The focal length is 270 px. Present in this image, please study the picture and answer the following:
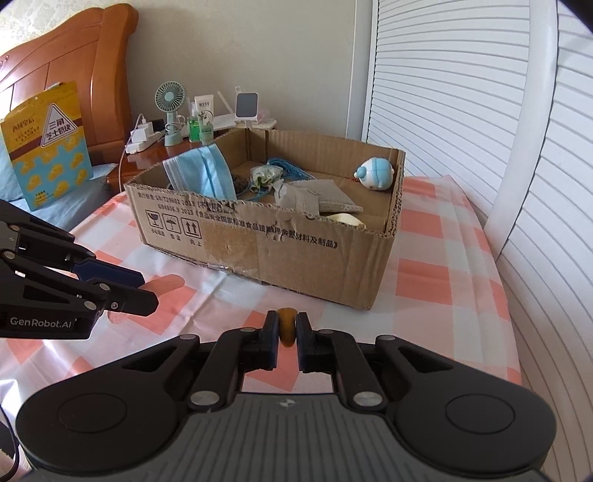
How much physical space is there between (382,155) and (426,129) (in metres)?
0.29

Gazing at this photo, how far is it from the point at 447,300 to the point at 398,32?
2.514ft

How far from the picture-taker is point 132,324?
205 mm

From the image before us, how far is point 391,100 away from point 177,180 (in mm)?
723

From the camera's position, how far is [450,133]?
44.4 cm

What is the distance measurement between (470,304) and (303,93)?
0.94m

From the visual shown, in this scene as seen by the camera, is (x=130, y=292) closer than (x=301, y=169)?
Yes

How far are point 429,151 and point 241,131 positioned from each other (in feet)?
1.37

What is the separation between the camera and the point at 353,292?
20.7 centimetres

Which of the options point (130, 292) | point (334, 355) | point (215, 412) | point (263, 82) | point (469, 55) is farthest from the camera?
point (263, 82)

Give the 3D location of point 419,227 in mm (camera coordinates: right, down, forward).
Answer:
(166, -34, 315)

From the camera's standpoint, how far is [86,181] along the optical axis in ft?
2.13

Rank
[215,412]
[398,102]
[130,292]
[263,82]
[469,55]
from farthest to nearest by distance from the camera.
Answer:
[263,82] → [398,102] → [469,55] → [130,292] → [215,412]

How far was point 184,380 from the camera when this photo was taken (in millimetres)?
69

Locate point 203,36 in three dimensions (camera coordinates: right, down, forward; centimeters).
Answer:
(-29.6, -77.6, 72.4)

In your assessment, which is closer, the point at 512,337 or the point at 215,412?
the point at 215,412

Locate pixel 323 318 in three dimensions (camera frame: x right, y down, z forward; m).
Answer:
(0.030, 0.051, 0.216)

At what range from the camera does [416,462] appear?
0.115 feet

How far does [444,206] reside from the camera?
0.36 meters

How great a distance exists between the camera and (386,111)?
74.2 centimetres

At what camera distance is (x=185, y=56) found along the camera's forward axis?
76.3 cm

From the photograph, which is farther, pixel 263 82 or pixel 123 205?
pixel 263 82

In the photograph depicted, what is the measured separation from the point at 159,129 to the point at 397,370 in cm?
102.2
